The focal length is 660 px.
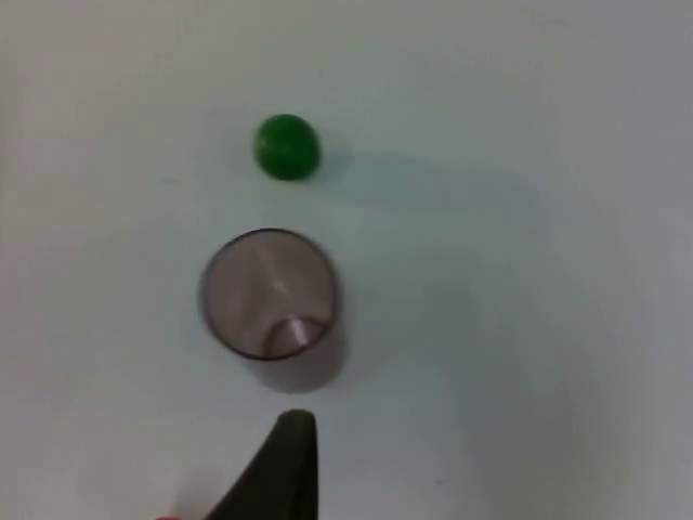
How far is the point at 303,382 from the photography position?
36.5 centimetres

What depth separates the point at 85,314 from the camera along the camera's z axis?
43.1cm

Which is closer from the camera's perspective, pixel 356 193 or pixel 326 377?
pixel 326 377

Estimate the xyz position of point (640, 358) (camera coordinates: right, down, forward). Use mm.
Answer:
(175, 47, 396)

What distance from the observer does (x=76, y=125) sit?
1.610 feet

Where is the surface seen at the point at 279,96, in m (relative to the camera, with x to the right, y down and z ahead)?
(-0.048, -0.135, 0.489)

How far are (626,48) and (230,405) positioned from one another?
37.9 cm

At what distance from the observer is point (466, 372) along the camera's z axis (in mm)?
399

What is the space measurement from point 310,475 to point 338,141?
39.9 cm

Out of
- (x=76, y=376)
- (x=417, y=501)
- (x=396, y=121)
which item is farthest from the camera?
(x=396, y=121)

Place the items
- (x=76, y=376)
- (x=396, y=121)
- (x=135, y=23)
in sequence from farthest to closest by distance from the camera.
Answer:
(x=135, y=23) > (x=396, y=121) > (x=76, y=376)

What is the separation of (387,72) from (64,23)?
263 mm

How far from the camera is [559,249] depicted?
42.7cm

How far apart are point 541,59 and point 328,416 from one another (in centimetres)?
30.3

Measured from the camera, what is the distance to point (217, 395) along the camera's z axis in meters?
0.403

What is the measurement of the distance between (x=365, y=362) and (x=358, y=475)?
66 millimetres

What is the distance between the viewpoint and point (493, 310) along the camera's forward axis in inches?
16.27

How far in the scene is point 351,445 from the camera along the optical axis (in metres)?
0.386

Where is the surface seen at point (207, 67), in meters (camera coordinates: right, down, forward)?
(-0.105, -0.161, 0.504)

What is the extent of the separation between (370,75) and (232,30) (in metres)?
0.117

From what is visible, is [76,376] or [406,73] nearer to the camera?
[76,376]

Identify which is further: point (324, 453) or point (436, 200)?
point (436, 200)

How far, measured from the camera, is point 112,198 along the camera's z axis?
1.521 ft
